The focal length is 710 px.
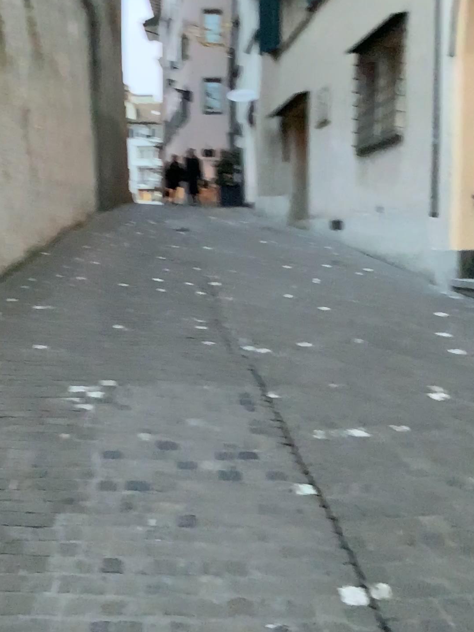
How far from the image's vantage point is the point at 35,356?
480cm

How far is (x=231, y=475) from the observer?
3301 millimetres

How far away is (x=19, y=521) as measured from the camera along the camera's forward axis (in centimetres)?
273

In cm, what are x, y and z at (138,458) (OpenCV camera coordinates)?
(-47, 69, 340)

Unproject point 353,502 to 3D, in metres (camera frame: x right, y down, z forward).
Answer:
(0.51, 0.80, 3.10)

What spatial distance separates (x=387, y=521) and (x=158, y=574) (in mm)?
1005

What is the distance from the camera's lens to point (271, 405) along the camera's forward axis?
166 inches

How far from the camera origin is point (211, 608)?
2.31 m

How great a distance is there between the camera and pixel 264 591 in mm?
2423

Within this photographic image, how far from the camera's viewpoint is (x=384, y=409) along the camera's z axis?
4.18m

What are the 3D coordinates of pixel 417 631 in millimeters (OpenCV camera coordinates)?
(563, 988, 2269)

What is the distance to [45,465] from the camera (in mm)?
3244

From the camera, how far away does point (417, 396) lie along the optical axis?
14.4ft
